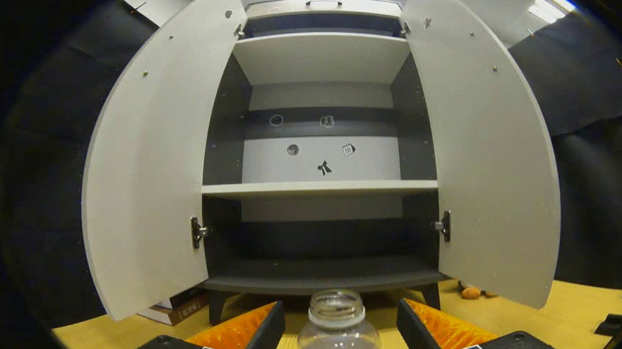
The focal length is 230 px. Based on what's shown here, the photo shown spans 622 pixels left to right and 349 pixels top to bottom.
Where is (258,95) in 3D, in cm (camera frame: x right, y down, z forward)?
(-18.1, -30.6, 71.2)

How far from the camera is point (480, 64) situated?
21.8cm

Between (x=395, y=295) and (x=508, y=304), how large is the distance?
0.33 meters

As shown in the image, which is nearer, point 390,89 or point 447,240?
point 447,240

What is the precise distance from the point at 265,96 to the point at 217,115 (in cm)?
29.6

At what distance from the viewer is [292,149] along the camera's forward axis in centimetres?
67.3

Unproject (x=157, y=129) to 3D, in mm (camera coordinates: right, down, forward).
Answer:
(-212, -78, 253)

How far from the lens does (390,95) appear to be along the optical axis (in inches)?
27.53

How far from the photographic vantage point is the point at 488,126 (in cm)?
23.0

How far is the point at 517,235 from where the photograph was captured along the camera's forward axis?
0.17 metres

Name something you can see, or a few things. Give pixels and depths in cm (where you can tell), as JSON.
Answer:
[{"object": "cabinet", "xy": [320, 159], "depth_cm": 66.4}, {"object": "bench", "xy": [546, 321]}]

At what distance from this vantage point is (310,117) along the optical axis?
27.14 inches

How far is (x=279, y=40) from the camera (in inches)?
19.55

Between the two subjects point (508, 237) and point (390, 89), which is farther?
point (390, 89)

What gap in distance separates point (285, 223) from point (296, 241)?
0.06 meters

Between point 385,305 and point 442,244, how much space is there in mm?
262

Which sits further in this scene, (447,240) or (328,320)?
(447,240)

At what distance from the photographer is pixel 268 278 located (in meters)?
0.39
